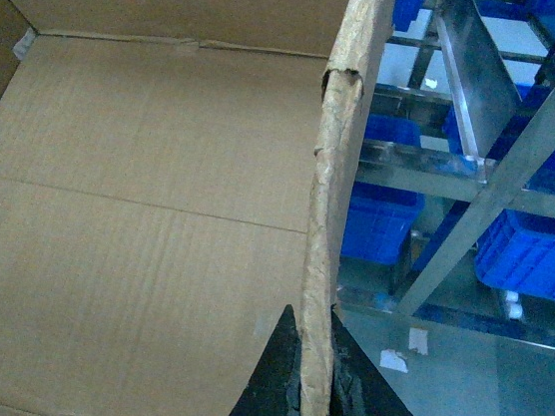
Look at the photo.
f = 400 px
Operator: What's the camera depth reading for the steel rack seen at [482, 168]?
Robot: That's 0.449 metres.
Operator: What distance is the box seen at [144, 208] from the camera at?
Robot: It's 0.286 metres away.
Operator: Distance of pixel [400, 300] from camera < 1.9 metres?
Robot: Yes
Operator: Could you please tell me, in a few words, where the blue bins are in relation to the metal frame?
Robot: In the metal rack
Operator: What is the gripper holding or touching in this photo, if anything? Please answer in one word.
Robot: Cardboard
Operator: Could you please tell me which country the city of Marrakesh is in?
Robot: Marrakesh is in Morocco.
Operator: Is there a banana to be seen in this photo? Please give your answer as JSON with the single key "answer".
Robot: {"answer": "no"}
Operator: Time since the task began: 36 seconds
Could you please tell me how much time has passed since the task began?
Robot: 36 seconds have passed since the task began.
